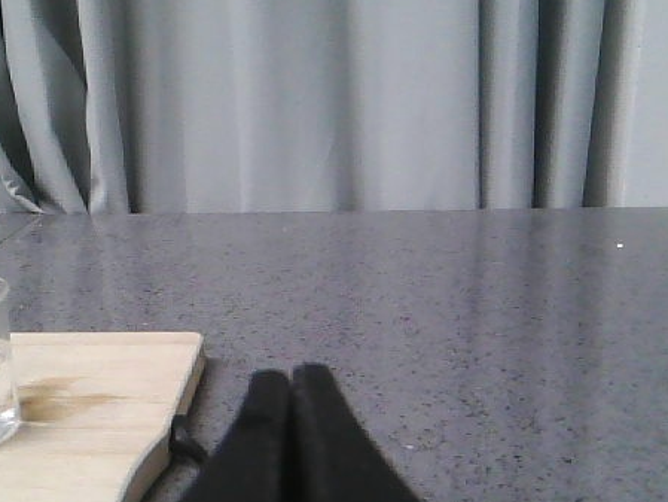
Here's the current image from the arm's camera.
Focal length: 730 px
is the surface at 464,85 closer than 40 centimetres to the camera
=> No.
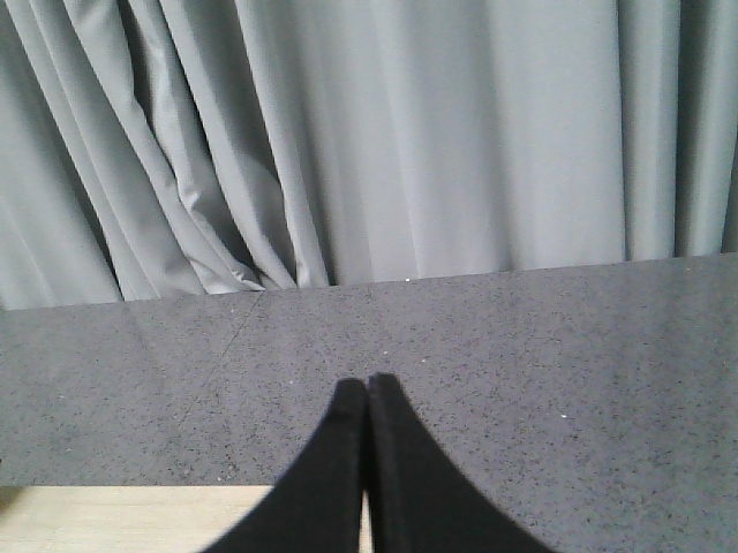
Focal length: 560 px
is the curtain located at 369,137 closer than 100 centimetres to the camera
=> Yes.
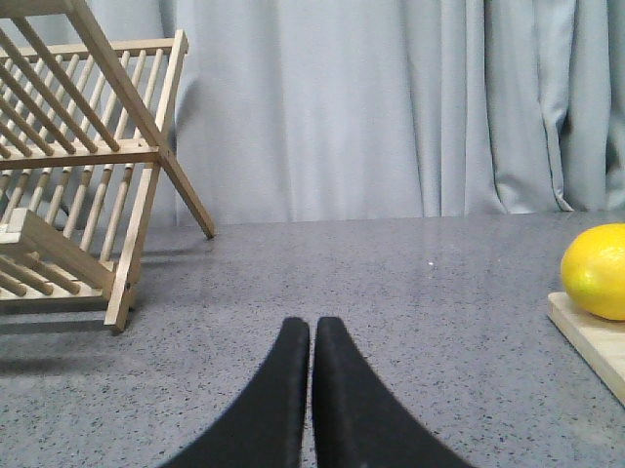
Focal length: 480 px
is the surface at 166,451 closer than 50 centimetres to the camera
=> Yes.
